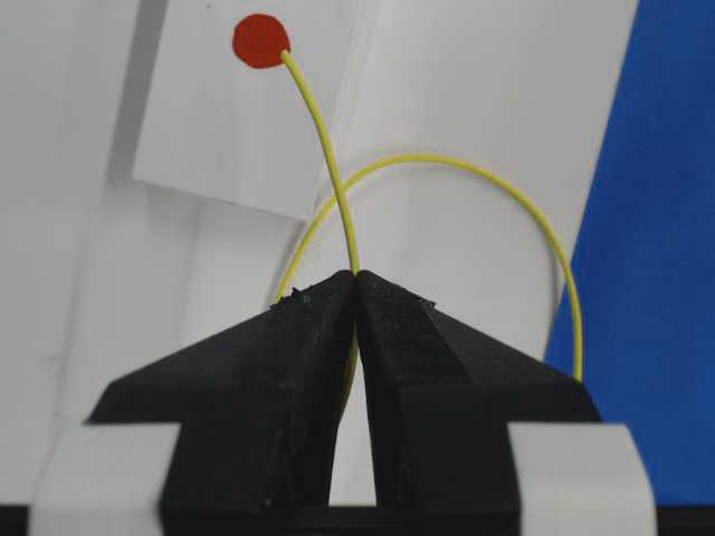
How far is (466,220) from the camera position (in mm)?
238

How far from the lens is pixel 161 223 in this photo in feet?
0.76

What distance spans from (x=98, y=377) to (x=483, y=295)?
0.13m

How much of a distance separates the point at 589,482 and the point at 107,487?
0.04m

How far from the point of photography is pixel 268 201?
21.6 cm

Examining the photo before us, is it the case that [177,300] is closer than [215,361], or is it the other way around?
[215,361]

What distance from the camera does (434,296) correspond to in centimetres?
24.0

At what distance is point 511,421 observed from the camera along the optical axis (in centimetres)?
7.2

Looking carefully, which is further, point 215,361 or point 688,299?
point 688,299

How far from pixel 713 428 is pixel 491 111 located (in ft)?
0.47

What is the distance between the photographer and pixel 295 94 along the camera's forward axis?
0.702 feet

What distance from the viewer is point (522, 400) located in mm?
74

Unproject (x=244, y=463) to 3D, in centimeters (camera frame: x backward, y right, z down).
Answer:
(-6.6, -0.9, 1.9)

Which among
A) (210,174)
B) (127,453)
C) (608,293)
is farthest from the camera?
(608,293)

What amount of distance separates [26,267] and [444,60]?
0.15 metres

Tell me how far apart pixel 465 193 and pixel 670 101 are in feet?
0.27

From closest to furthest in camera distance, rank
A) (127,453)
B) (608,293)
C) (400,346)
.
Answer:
(127,453), (400,346), (608,293)

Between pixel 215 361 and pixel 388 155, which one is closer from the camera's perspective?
pixel 215 361

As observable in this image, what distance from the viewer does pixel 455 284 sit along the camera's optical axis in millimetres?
240

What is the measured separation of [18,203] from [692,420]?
0.809ft

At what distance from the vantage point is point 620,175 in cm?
25.0

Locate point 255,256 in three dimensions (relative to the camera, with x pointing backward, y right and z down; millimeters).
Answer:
(-234, -30, -2)

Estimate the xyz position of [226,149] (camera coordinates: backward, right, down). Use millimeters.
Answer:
(-214, -36, -35)
